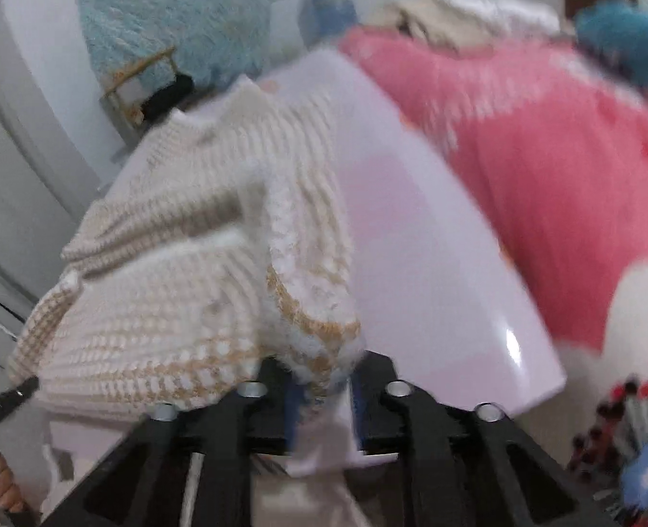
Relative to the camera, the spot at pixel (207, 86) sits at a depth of 107.6 cm.
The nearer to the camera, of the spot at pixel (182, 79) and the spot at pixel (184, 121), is the spot at pixel (184, 121).
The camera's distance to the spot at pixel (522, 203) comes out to 17.6 cm.
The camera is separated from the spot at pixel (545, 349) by 12.2 cm.
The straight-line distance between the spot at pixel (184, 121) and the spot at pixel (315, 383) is 53.0 cm.
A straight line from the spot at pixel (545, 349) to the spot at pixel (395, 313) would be 9.2 cm long.
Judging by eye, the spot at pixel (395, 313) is 16.5 cm from the camera.
